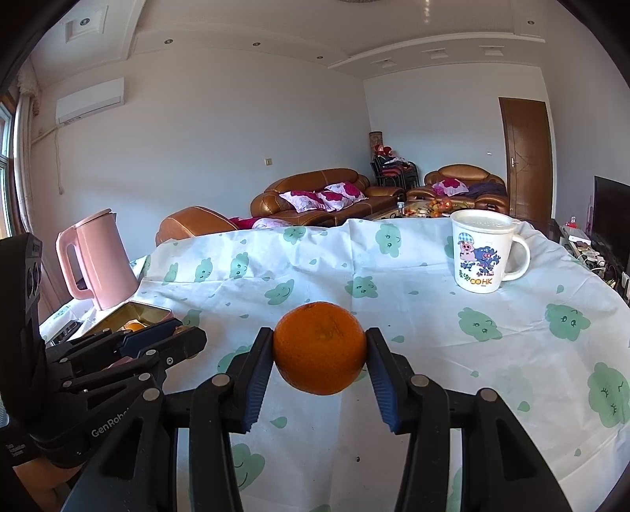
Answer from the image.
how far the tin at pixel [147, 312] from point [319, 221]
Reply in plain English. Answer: A string stretched from the tin at pixel [147, 312] to point [319, 221] would measure 84.6 inches.
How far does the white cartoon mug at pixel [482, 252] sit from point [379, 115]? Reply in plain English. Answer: Measured point to point, point [379, 115] and the white cartoon mug at pixel [482, 252] are 192.0 inches apart.
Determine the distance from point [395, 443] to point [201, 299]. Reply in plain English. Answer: As the crow flies, point [395, 443] to point [201, 299] is 14.2 inches.
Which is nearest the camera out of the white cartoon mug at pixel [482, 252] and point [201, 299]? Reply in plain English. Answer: Looking at the white cartoon mug at pixel [482, 252] and point [201, 299], the camera sits closer to the white cartoon mug at pixel [482, 252].
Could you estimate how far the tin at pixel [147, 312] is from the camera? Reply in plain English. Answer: The tin at pixel [147, 312] is at a depth of 11.7 inches.
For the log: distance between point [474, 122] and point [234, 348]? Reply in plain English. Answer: A string stretched from point [474, 122] to point [234, 348] would measure 177.4 inches.
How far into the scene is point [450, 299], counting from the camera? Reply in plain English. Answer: The distance between the lens and point [450, 299] is 11.0 inches.
